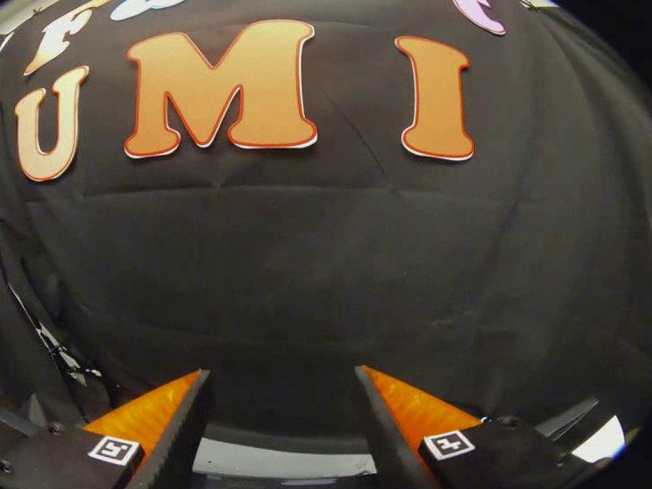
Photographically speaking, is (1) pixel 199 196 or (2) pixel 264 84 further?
(1) pixel 199 196

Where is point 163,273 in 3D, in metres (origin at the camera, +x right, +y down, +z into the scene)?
(-0.358, 0.071, 0.559)

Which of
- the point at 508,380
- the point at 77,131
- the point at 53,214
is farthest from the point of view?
the point at 508,380

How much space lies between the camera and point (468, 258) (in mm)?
594

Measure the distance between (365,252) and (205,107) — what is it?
0.450 metres

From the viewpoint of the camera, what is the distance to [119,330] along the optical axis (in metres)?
0.618

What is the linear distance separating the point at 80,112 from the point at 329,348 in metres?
0.888

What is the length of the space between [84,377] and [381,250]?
1.228m

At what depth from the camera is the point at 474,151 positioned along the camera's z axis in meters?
0.512

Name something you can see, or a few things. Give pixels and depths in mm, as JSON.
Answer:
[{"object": "black cloth wall", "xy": [275, 271], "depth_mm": 574}]

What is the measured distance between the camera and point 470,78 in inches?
17.97

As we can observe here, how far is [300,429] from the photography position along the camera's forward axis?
77.6 cm

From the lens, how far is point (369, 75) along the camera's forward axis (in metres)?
0.450

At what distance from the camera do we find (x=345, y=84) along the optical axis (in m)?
0.454

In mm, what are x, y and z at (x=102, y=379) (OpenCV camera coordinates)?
(-826, 589, 714)

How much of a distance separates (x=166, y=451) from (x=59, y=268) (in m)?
0.847

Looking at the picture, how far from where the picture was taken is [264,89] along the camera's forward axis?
444 mm

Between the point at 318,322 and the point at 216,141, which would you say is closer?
the point at 216,141
